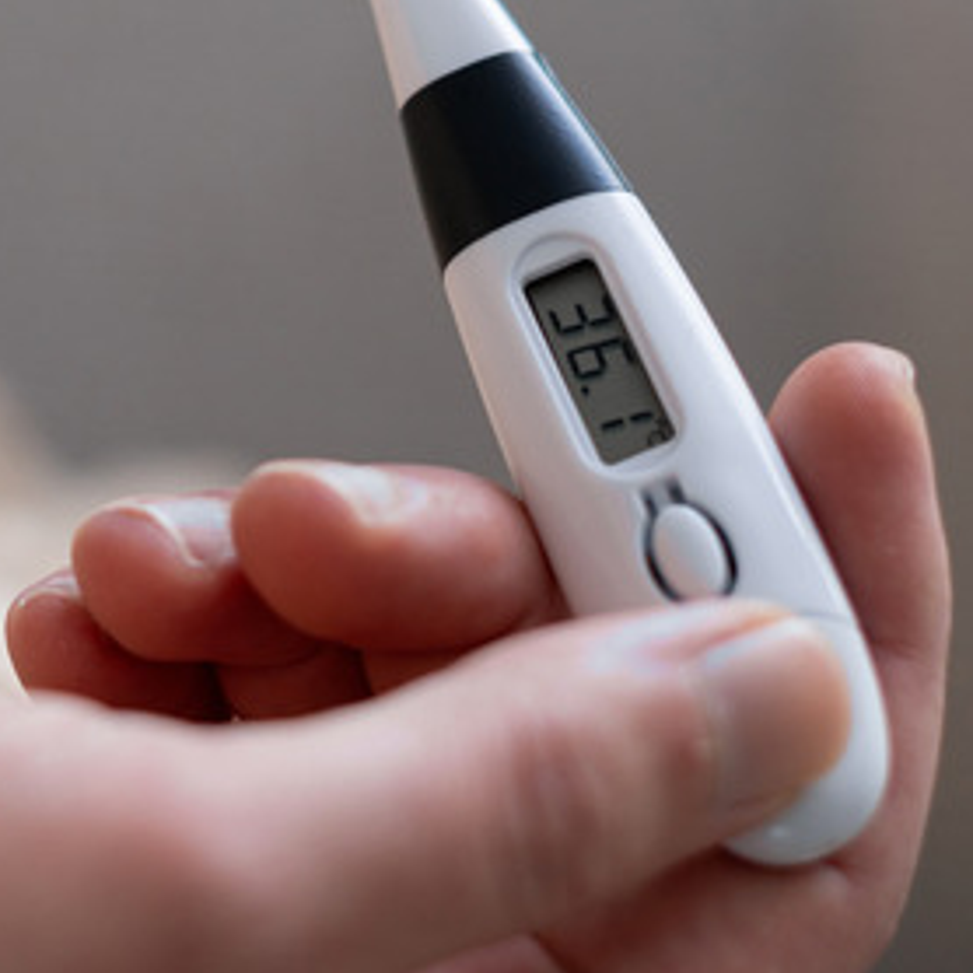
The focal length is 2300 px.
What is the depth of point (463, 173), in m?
0.211
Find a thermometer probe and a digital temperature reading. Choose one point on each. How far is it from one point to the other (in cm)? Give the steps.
Thermometer probe: pixel (572, 292), depth ≈ 20.8 cm
Digital temperature reading: pixel (600, 362), depth ≈ 20.6 cm
Difference across the image ≈ 0.7 cm
Depth difference = 20.8 - 20.6 = 0.2 cm
Distance = sqrt(difference across the image^2 + depth difference^2) = sqrt(0.7^2 + 0.2^2) = 0.7 cm
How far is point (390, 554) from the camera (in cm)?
20.2
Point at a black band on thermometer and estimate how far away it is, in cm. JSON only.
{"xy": [498, 148], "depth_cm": 20.9}
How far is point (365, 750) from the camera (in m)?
0.168
